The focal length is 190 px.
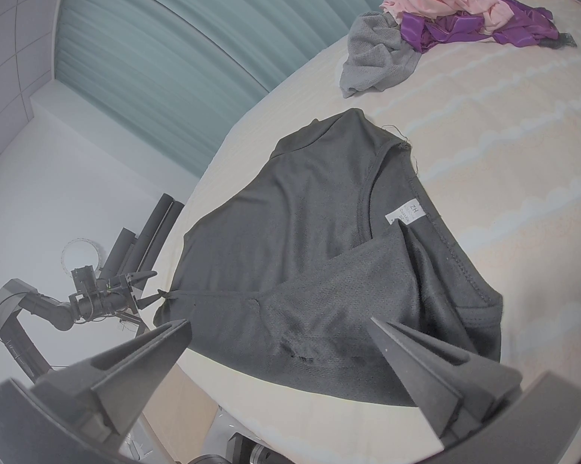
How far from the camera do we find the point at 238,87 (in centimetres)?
138.0

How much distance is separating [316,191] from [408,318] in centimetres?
18.5

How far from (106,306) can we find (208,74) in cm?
183.9

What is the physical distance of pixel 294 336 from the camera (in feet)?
0.512

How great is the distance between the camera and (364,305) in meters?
0.137

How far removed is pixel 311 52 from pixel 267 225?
148.6 centimetres

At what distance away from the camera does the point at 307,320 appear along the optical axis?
16.0cm

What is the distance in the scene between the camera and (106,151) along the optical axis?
161.0 centimetres

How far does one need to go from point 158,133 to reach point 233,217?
8.085 feet

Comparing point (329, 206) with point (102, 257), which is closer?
point (329, 206)

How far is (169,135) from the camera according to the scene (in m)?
1.947

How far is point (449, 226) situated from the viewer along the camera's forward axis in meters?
0.131

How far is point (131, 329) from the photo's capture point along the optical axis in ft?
5.757

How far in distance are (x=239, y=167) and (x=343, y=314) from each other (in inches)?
22.72

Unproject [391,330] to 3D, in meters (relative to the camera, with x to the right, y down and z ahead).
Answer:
(0.045, 0.043, 0.076)

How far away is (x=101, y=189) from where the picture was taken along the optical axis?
5.351 feet

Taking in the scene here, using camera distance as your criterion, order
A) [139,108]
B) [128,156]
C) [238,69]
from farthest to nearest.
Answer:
[128,156], [139,108], [238,69]

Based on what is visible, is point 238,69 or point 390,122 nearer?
point 390,122

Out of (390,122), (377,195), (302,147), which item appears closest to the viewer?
(377,195)

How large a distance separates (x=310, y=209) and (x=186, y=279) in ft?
1.219

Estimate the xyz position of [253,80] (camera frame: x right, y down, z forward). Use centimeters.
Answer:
(-28.5, -124.5, 131.1)

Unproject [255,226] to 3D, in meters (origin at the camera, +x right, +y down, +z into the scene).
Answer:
(-0.059, -0.009, 0.323)

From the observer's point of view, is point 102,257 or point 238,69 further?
point 102,257
